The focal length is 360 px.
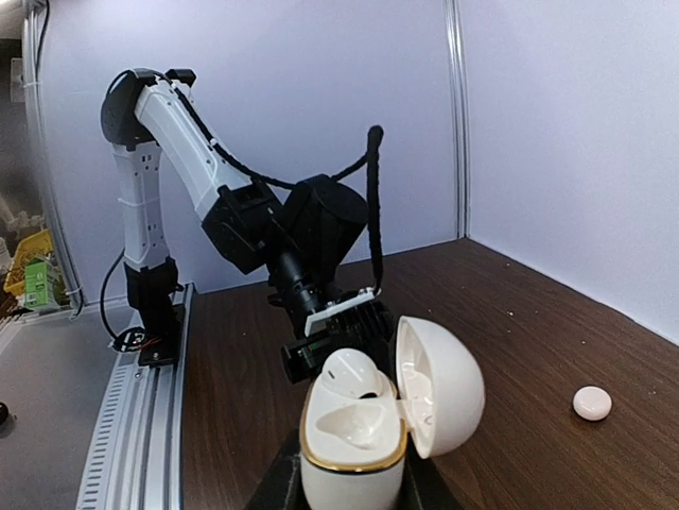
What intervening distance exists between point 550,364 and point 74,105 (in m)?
0.976

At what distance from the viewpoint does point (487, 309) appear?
58.2cm

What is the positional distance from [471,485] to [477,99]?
828mm

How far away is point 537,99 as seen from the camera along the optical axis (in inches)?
24.67

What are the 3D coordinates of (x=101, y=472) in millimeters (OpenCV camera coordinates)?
(-278, 251, 293)

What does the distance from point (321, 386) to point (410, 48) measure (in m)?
0.891

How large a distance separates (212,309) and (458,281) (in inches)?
19.21

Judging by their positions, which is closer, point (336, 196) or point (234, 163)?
point (336, 196)

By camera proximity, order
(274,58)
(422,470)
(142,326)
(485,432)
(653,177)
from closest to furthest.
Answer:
(422,470) < (485,432) < (653,177) < (142,326) < (274,58)

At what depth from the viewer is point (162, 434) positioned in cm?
36.2

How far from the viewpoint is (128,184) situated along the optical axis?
0.436 metres

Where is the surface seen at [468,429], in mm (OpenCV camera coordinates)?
(26, 37, 66)

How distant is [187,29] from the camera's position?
0.603 meters

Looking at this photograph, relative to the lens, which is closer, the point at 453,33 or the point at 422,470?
the point at 422,470

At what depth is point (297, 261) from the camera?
1.105 feet

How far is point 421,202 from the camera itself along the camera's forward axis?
92.2 centimetres

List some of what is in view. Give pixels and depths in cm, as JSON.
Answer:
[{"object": "open charging case", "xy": [354, 465], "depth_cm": 6.0}]

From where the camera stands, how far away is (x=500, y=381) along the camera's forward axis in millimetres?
412
